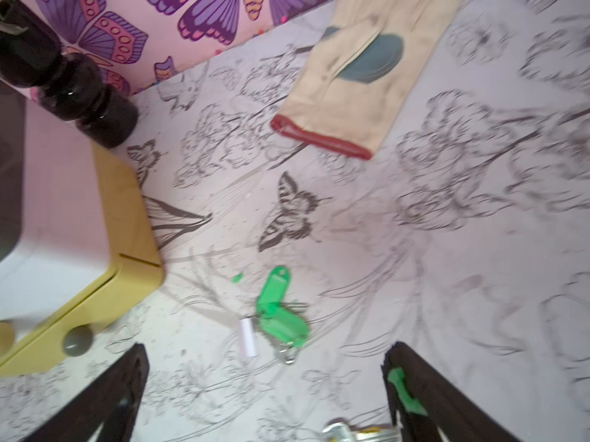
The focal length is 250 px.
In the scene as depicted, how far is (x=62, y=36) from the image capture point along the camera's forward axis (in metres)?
0.367

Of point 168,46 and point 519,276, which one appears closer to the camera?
point 519,276

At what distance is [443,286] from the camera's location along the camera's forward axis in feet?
0.704

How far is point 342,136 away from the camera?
27.1 centimetres

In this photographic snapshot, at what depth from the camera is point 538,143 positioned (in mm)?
233

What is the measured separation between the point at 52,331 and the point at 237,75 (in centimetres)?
37.9

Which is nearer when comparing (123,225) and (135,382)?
(135,382)

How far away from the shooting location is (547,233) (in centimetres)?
21.0

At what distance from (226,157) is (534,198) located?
1.000ft

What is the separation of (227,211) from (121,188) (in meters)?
0.149

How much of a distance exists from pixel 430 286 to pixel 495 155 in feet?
0.405

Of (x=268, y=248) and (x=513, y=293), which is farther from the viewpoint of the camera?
(x=268, y=248)

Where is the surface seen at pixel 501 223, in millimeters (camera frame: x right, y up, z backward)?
(164, -2, -220)

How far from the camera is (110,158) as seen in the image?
318 mm

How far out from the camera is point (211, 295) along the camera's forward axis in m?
0.262

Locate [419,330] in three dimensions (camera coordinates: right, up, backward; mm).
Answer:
(96, -80, -208)

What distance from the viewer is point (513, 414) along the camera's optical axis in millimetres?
181

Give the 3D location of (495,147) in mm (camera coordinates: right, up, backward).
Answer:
(175, 61, -240)

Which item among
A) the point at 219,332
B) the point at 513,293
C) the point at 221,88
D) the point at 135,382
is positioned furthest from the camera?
the point at 221,88

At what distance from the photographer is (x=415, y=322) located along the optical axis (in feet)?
0.690

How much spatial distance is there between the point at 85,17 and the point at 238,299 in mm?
473

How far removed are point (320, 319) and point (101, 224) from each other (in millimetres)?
233

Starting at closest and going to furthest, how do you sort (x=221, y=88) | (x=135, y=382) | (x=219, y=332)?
(x=135, y=382), (x=219, y=332), (x=221, y=88)
